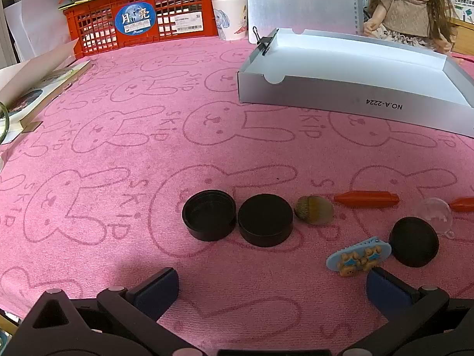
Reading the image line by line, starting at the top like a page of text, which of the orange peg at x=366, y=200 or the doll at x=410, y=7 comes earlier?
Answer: the doll
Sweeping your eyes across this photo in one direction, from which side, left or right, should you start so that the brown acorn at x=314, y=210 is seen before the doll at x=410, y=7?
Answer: left
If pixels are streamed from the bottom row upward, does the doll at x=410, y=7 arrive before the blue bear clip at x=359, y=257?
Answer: no
